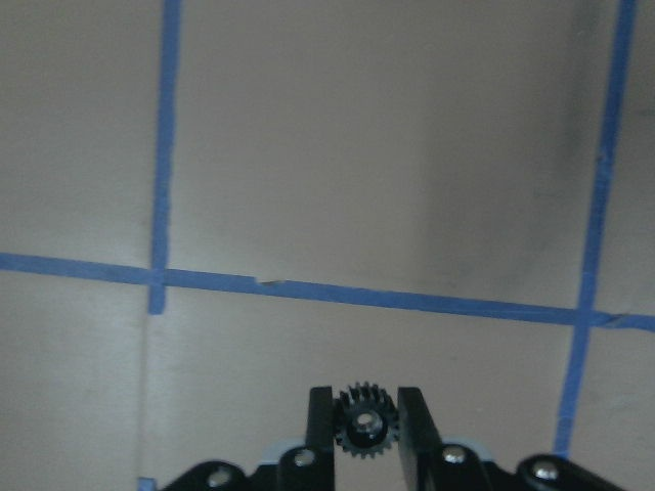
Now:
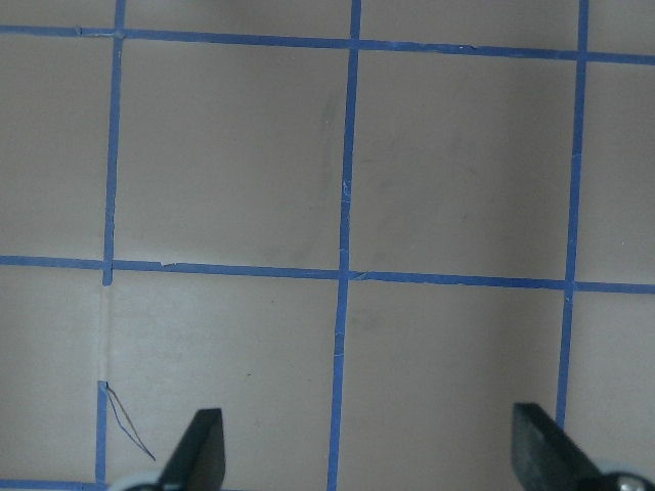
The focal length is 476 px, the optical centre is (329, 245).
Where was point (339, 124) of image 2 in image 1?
[609, 37]
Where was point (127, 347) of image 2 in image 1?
[189, 424]
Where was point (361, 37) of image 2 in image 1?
out of view
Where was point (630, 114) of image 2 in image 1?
out of view
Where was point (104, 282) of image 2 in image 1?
[152, 308]
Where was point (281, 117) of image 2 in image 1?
[503, 15]
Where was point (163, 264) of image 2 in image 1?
[260, 281]
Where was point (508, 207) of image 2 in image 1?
out of view
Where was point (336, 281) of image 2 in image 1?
[569, 328]
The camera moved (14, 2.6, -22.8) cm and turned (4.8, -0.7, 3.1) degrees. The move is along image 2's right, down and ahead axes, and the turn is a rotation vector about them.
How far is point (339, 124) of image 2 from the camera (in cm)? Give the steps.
Same point in image 1: (609, 37)
Lens distortion: small
Corrected for the turn = (609, 37) rotated by (-4.8, 0.7, -3.1) degrees = (597, 67)
Disparity in x = 597 - 339 = 258 px
Pixels from centre = 597 - 329 = 268 px
Depth = (focal length × move right - pixels from centre × move ahead) / disparity = (476 × 14 - 268 × (-22.8)) / 258 = (6664 - (-6110.4)) / 258 = 12774.4 / 258 = 49.5 cm
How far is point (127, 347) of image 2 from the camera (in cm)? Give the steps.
Same point in image 1: (189, 424)
Lens distortion: small
Corrected for the turn = (189, 424) rotated by (-4.8, 0.7, -3.1) degrees = (202, 478)
Disparity in y = 478 - 347 = 131 px
Pixels from centre = 478 - 245 = 233 px
Depth = (focal length × move down - pixels from centre × move ahead) / disparity = (476 × 2.6 - 233 × (-22.8)) / 131 = (1237.6 - (-5312.4)) / 131 = 6550 / 131 = 50.0 cm
